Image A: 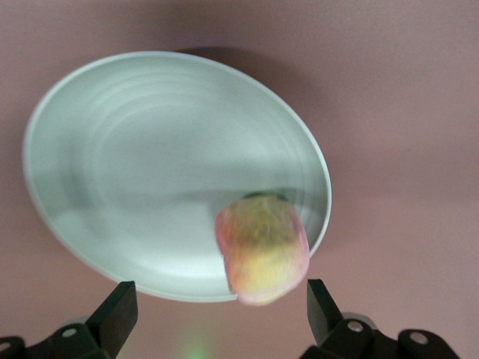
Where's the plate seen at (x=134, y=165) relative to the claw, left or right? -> Left
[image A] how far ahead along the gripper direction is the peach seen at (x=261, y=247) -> 2.7 cm
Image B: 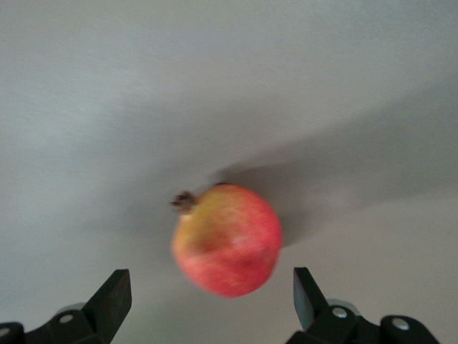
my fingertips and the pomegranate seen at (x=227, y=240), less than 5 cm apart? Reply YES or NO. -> YES
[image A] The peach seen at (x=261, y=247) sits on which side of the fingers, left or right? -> Right
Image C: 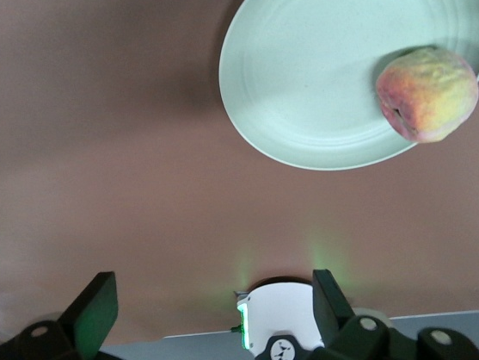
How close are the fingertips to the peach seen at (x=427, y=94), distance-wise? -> 21.3 cm
